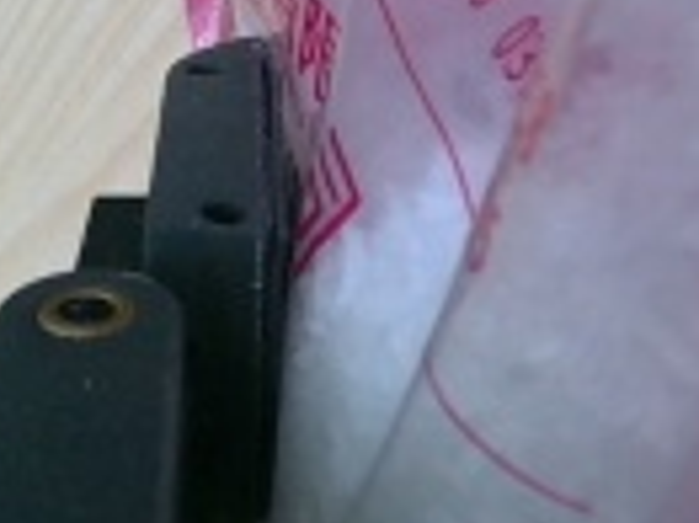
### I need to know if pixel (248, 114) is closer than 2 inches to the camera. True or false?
false

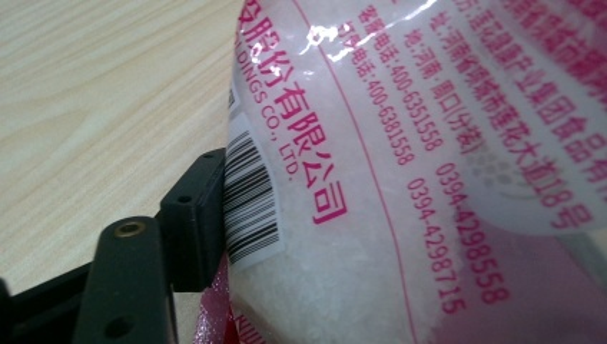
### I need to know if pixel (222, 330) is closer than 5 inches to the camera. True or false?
true

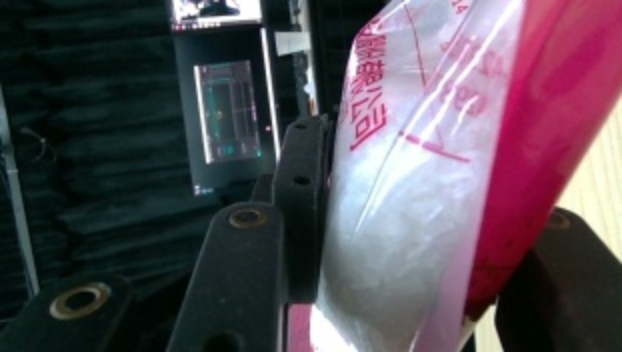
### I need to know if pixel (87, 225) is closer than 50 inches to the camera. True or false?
false

